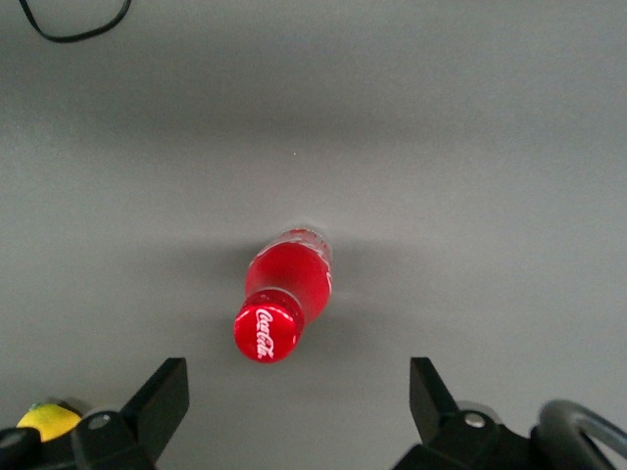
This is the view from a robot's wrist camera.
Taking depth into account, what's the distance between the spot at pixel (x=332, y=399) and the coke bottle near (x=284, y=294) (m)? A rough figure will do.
0.23m.
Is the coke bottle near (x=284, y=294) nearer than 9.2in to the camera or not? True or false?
True.
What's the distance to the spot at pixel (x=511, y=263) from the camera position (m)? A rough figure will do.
0.32m.
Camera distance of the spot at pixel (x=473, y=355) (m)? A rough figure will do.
0.33m.
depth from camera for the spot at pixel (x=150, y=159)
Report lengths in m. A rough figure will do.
0.32m.
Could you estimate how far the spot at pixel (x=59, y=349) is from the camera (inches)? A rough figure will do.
14in.
